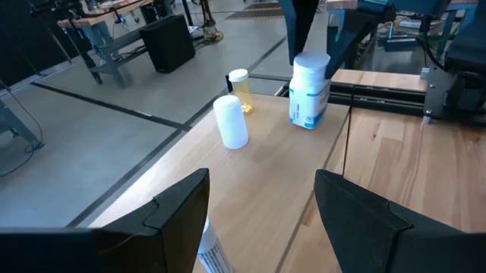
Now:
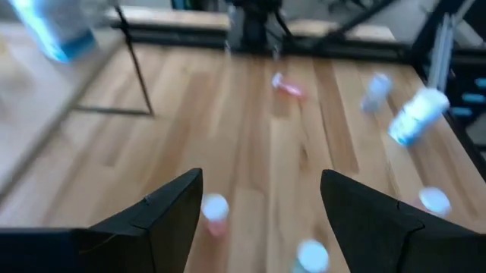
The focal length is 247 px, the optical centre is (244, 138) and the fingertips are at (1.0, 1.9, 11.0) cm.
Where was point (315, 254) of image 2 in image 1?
out of view
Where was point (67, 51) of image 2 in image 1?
[315, 122]
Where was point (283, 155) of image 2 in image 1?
out of view
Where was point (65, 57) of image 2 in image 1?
[312, 126]
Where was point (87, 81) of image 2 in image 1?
[331, 148]
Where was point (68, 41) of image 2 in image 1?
[318, 114]
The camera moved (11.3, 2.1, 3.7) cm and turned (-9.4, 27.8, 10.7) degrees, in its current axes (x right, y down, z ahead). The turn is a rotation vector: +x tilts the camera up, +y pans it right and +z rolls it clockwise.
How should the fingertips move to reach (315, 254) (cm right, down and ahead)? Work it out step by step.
In image 1: out of view, so can't triangulate
Depth by eye ≈ 22.6 cm
Right of the camera = (x - centre x) × depth / focal length = (315 - 244) × 22.6 / 247 = 6.5 cm
Down from the camera = (y - centre y) × depth / focal length = (254 - 138) × 22.6 / 247 = 10.6 cm
From the fingertips = (right, down, depth) - fingertips = (6.5, 10.6, 22.6) - (1.0, 1.9, 11.0) = (5.5, 8.7, 11.6) cm
Between the fingers? no
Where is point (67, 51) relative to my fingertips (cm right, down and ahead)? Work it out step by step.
In image 1: (315, 122)
Lens distortion: small
Without the rotation = (315, 122) rotated by (9.4, -27.8, -10.7) degrees = (185, 79)
Parallax in x = 185 - 67 = 118 px
Pixels from centre = 185 - 244 = -59 px
Depth = (focal length × move right - pixels from centre × move ahead) / parallax = (247 × 11.3 - (-59) × 3.7) / 118 = (2791.1 - (-218.3)) / 118 = 3009.4 / 118 = 25.5 cm
Right of the camera ≈ -18.5 cm
Down from the camera ≈ -9.1 cm
From the fingertips = (right, down, depth) - fingertips = (-18.5, -9.1, 25.5) - (1.0, 1.9, 11.0) = (-19.5, -11.0, 14.5) cm
Between the fingers? no
